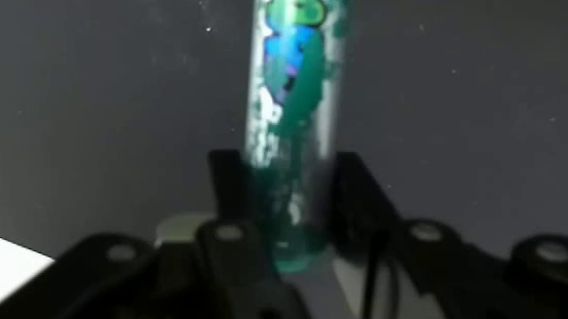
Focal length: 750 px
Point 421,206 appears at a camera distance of 370 millimeters.
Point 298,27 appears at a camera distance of 146 millimeters.
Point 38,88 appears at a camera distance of 454 millimeters.
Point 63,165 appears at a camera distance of 511 millimeters.
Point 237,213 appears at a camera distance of 139 millimeters.
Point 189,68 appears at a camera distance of 372 millimeters.
